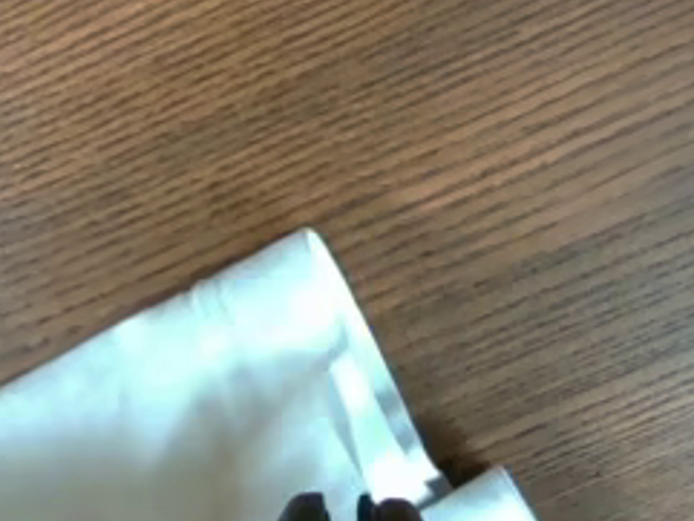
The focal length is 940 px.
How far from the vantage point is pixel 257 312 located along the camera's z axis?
7.22 inches

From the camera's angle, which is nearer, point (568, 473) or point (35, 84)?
point (35, 84)

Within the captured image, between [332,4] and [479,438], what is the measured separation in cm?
9.2

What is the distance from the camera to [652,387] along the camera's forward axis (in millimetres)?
193

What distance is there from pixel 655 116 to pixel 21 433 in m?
0.139

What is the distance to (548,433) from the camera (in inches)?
7.61

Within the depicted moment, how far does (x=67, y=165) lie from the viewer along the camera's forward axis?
177mm

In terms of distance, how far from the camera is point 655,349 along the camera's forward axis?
0.628 ft

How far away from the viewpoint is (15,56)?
0.173 metres

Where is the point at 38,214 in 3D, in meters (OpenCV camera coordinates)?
(-0.059, -0.009, 0.179)

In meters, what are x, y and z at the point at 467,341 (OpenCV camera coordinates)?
(0.024, 0.016, 0.189)

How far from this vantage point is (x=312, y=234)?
18.2cm

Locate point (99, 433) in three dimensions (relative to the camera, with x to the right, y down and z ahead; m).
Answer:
(-0.048, 0.033, 0.186)

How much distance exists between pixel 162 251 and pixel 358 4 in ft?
0.199

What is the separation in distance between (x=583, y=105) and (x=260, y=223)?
0.067m

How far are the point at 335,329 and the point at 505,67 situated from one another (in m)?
0.061

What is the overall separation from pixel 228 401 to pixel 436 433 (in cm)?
4.2

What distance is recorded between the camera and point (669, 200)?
0.186m

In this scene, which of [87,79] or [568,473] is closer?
[87,79]

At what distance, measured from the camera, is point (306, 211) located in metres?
0.182
